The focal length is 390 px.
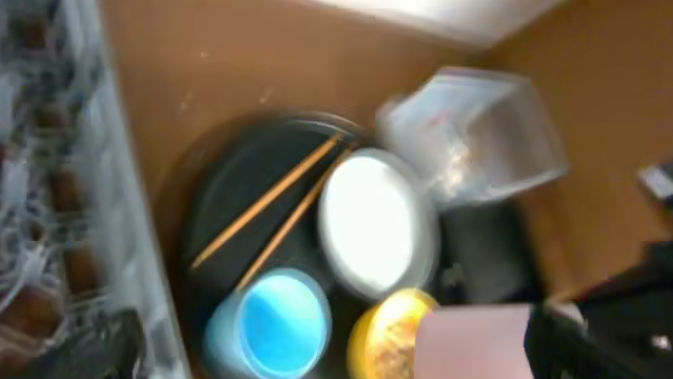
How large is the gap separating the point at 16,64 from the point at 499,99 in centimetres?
73.8

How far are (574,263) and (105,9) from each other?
99.0cm

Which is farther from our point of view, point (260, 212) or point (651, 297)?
point (260, 212)

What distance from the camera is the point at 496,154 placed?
0.794 metres

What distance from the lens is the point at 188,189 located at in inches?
14.87

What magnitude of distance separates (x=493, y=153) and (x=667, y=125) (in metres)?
0.340

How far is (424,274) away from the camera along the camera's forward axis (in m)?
0.524

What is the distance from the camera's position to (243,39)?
0.488 m

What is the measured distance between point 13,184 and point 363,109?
444mm

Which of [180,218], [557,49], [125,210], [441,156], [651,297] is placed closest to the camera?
[651,297]

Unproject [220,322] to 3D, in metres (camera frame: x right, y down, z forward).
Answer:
(-0.090, 0.103, 0.305)

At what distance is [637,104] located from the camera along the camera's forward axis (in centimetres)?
80.1

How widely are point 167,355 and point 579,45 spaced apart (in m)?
1.009

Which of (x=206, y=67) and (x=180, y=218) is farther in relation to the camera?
(x=206, y=67)

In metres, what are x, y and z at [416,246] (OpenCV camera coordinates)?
(0.112, 0.079, 0.546)

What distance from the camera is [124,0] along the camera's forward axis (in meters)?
0.401

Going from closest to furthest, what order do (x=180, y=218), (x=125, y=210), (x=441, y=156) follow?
(x=125, y=210), (x=180, y=218), (x=441, y=156)

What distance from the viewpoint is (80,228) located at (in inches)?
11.82

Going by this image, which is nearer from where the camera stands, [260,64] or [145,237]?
[145,237]

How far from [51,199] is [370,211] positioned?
0.345m

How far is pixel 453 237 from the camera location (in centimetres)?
61.8

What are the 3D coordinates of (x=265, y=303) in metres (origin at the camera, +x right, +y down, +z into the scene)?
(-0.062, 0.100, 0.345)

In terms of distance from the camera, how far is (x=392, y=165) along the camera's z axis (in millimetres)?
549
